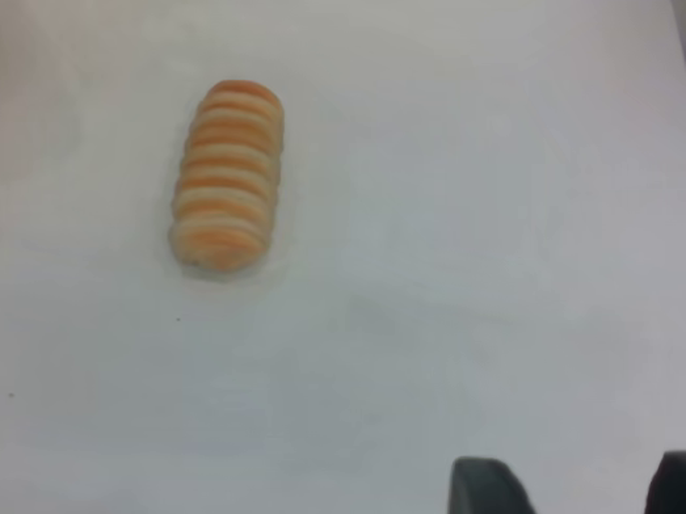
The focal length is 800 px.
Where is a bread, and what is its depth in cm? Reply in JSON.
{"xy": [227, 192], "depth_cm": 48.5}
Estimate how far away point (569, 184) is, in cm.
56.7
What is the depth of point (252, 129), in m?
0.514
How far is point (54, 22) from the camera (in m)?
0.606
